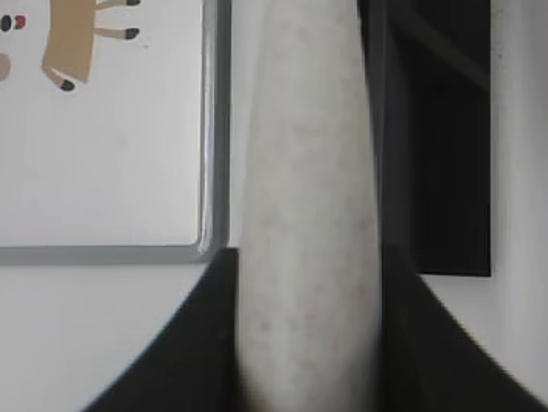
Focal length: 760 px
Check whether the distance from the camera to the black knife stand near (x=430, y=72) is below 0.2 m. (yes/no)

No

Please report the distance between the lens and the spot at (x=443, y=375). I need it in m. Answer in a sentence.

From where the picture was taken, the spot at (x=443, y=375) is about 0.082 m away.

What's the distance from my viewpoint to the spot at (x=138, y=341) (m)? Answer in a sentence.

Seen from the camera, the spot at (x=138, y=341) lies at a depth of 0.347 m.

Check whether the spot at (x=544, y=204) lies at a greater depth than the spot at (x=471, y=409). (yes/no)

Yes

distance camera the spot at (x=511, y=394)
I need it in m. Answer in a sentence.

The z-distance from the camera to the spot at (x=511, y=394) is 0.078 m.

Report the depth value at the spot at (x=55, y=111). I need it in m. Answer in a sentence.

The range from the camera to the spot at (x=55, y=111) is 0.357 m.

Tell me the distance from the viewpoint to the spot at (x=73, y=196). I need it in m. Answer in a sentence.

The spot at (x=73, y=196) sits 0.353 m from the camera.

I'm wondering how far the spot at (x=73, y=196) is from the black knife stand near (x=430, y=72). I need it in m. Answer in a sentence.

In the real scene, the black knife stand near (x=430, y=72) and the spot at (x=73, y=196) are separated by 0.175 m, point to point.

